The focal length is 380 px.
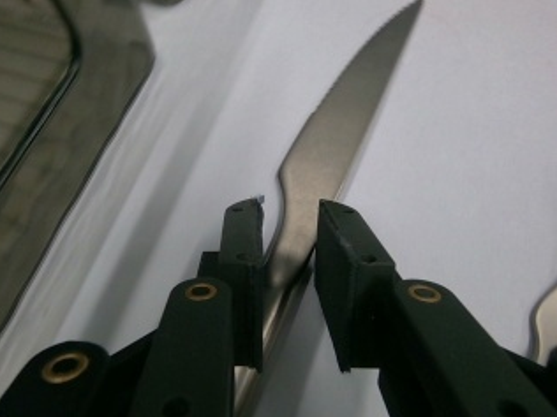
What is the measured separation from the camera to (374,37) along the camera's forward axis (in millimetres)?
148

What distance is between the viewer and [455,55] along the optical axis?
14.5 centimetres

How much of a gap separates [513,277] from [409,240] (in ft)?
0.100

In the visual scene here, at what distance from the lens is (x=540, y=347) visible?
10.5 cm

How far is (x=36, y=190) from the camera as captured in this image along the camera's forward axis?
0.100m

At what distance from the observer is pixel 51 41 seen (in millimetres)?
140

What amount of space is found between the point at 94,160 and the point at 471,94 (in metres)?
0.132

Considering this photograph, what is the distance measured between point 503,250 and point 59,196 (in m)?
0.133

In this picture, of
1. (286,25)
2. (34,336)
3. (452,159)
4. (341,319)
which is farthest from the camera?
(286,25)

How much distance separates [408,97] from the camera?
138mm

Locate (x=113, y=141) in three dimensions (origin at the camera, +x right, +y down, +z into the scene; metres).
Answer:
(-0.058, -0.023, 0.130)

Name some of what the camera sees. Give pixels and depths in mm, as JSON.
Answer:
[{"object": "knife", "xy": [341, 109], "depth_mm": 136}]

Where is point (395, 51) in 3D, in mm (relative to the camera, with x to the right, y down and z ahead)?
(44, -59, 146)

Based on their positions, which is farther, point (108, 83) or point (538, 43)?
point (538, 43)

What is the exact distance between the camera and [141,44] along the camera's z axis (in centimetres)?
12.9

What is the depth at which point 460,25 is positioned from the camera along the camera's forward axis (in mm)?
151

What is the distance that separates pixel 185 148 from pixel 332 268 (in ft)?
0.232

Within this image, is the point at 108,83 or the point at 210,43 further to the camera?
the point at 210,43
